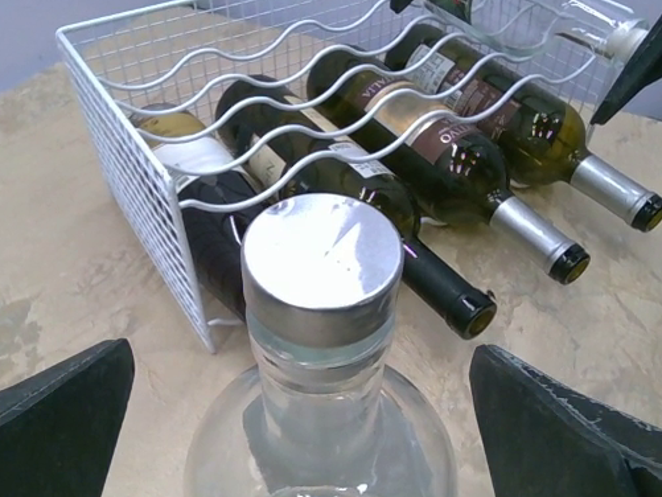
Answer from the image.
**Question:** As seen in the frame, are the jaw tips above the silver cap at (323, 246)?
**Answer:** no

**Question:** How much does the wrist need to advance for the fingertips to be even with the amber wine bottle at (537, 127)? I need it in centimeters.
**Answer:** 30.8 centimeters

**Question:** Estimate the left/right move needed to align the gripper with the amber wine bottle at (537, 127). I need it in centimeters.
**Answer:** right by 17.6 centimeters

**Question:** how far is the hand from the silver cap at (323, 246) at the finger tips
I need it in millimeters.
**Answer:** 43 millimeters

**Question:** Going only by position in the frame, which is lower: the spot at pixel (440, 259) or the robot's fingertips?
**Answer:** the robot's fingertips

